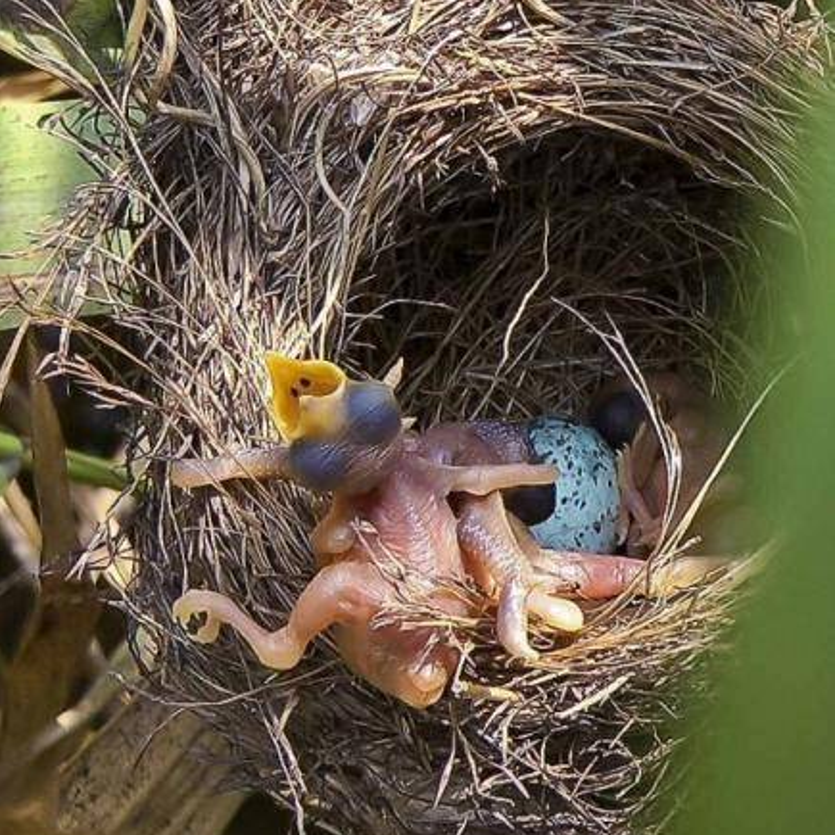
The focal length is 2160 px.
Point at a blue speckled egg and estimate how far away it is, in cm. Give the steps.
Position in the image: (578, 486)
Edge pixels: (563, 419), (592, 551)
Apparent size = sqrt((592 - 563)^2 + (551 - 419)^2) = 135 px
Actual size: about 1.4 cm
Distance = focal length * actual size / apparent size = 2160 * 1.4 / 135 = 22.4 cm
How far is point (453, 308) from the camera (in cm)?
22.9
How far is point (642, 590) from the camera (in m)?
0.201
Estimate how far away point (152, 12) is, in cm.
20.4
